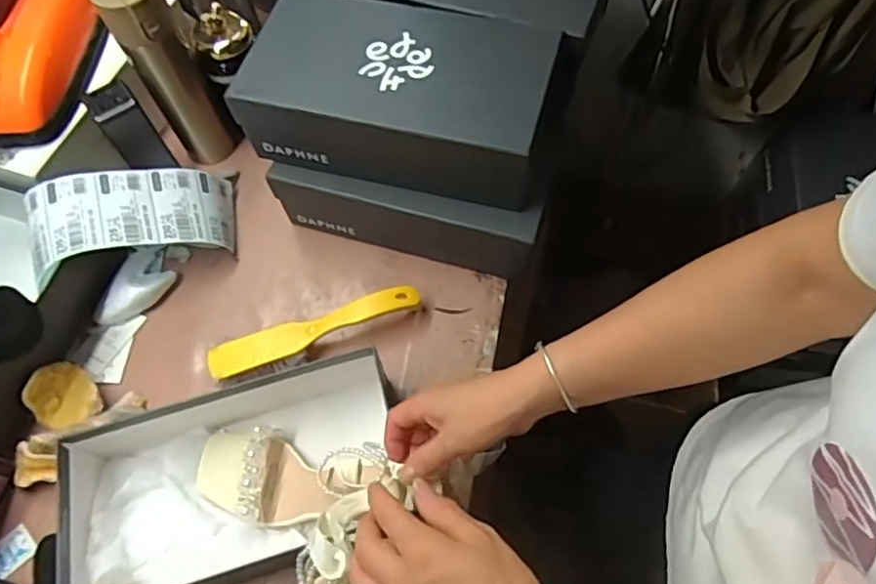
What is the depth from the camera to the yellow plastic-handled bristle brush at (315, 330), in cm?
65.0
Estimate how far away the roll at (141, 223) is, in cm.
68.2
